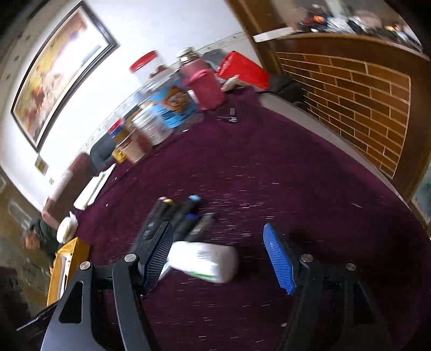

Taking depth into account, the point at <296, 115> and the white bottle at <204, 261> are 248 millimeters apart.
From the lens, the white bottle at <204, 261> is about 123 millimeters away.
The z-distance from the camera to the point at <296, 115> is 232 millimeters.
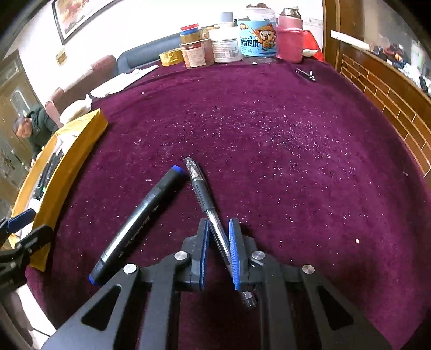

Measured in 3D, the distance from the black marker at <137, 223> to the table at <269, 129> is 178 millimeters.
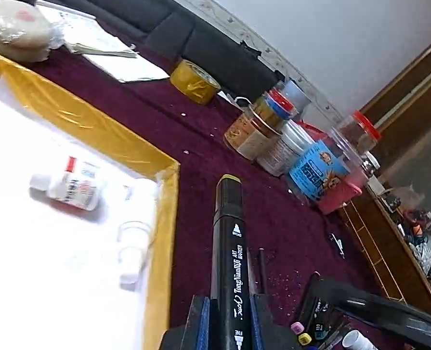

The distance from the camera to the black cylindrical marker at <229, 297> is 112 millimeters.
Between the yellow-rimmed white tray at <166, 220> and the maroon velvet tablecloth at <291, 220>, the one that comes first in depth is the yellow-rimmed white tray.
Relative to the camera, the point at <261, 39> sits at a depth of 1663 millimeters.
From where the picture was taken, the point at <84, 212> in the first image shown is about 482 millimeters away.
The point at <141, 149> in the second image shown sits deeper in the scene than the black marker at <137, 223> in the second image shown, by 76 millimeters.
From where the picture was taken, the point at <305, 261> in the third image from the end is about 69 millimeters away.
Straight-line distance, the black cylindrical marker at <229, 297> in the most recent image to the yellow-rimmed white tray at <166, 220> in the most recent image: 125 millimeters.
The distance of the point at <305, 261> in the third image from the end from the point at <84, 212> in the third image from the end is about 698 millimeters.
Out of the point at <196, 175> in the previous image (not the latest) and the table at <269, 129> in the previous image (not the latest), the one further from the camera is the table at <269, 129> in the previous image (not the latest).
